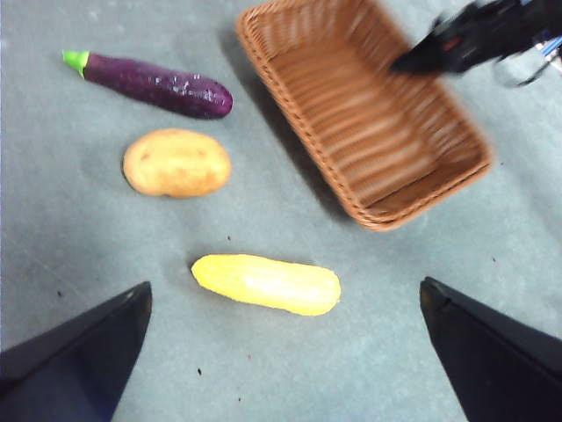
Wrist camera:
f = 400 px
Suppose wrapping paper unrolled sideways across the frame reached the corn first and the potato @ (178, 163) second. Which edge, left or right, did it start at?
right
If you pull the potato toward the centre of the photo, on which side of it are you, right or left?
right
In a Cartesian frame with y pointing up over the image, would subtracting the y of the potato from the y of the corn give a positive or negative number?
negative
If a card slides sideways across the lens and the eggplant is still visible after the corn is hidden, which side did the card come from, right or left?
right
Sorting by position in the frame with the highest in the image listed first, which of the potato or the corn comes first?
the potato
